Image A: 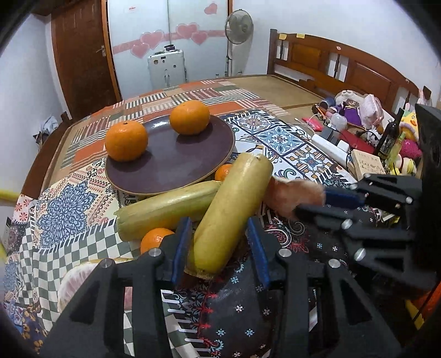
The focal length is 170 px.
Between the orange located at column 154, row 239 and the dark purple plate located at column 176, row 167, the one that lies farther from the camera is the dark purple plate.
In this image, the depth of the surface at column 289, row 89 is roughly 1123 mm.
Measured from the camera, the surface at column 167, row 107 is 829 mm away.
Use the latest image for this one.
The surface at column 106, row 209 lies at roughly 180 mm from the camera.
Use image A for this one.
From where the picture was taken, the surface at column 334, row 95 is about 964 mm away.
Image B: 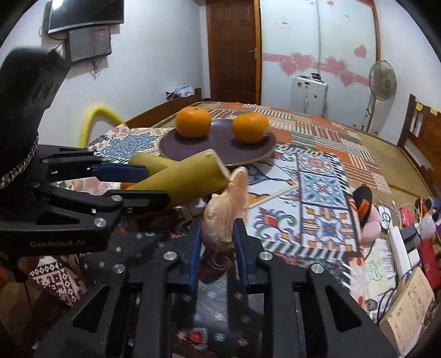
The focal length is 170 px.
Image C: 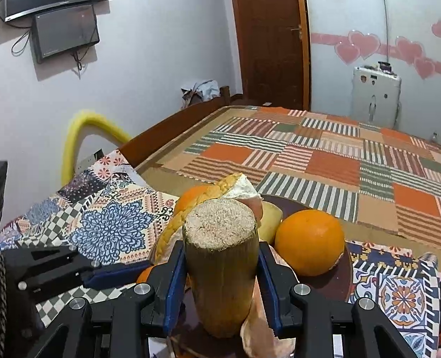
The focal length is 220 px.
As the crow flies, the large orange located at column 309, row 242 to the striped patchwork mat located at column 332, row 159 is 646 mm.
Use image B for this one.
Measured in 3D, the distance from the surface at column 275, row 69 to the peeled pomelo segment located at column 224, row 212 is 2128 mm.
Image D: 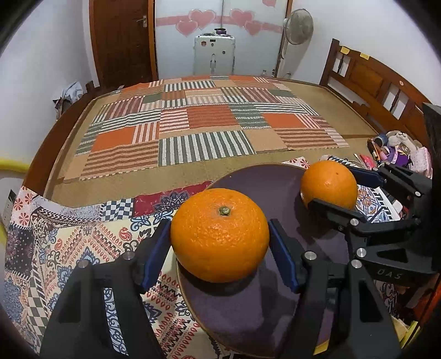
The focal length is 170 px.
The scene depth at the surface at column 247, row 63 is 1653 mm.
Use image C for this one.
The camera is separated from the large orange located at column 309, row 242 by 161 mm.
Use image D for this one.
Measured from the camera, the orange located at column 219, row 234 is 86 mm away.
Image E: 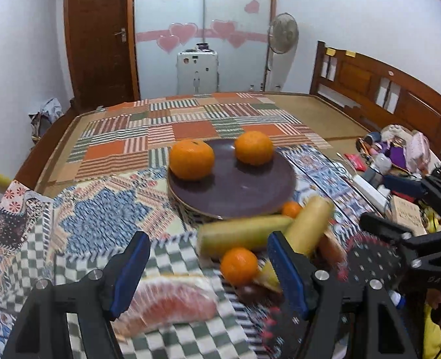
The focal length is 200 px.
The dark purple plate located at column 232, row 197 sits 278 mm from the camera.
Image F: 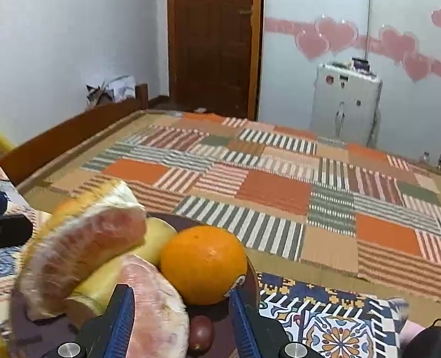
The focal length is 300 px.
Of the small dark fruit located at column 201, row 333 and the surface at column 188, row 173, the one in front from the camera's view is the small dark fruit located at column 201, row 333.
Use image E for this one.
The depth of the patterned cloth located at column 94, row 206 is 262 mm.
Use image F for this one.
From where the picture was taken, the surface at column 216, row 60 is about 2562 mm away.
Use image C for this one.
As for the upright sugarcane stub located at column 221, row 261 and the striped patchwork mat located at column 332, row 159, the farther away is the striped patchwork mat.
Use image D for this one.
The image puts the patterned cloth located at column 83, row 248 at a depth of 131 mm.
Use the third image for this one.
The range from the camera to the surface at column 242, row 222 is 95 mm.
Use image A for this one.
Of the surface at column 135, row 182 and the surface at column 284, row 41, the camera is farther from the surface at column 284, row 41.
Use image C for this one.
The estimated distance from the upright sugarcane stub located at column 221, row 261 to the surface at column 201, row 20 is 2421 mm.
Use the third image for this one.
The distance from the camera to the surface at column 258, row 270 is 100 mm.
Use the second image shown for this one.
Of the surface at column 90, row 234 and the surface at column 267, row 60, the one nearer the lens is the surface at column 90, row 234.
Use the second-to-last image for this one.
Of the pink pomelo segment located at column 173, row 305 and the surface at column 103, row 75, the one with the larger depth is the surface at column 103, row 75.
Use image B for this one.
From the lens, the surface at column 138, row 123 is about 821 mm away.
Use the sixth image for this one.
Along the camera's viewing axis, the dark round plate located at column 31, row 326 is 162 mm out.
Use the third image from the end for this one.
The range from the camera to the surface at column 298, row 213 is 162 mm.
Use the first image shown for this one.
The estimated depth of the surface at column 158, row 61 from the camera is 1280 mm.
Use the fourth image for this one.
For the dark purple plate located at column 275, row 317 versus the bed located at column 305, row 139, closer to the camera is the dark purple plate.
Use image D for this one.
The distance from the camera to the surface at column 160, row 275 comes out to 128 mm.
